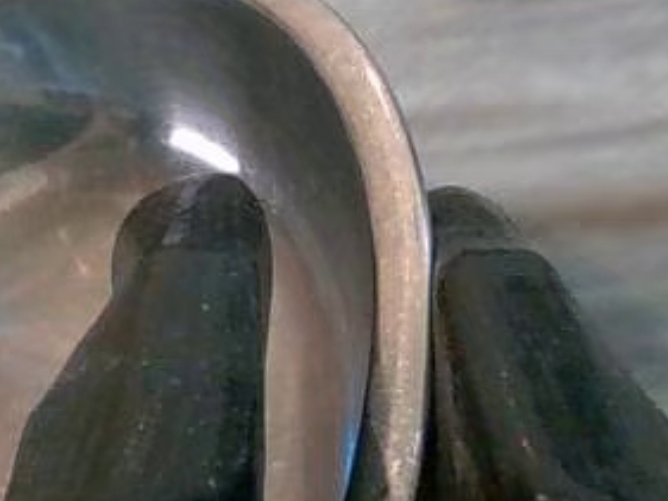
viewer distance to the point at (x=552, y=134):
0.158m
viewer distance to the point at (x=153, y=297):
0.074m
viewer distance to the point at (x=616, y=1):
0.180m
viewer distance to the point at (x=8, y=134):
0.161m
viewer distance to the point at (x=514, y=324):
0.073m
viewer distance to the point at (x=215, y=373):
0.067m
